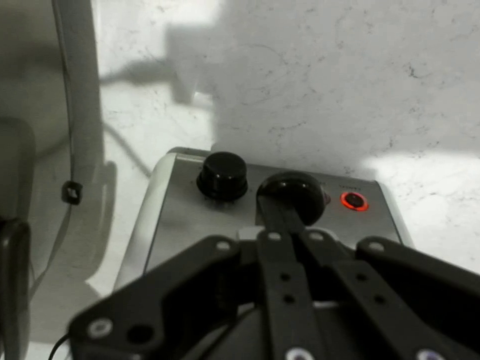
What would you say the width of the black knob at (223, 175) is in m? ~0.028 meters
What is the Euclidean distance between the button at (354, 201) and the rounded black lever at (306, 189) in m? ~0.064 meters
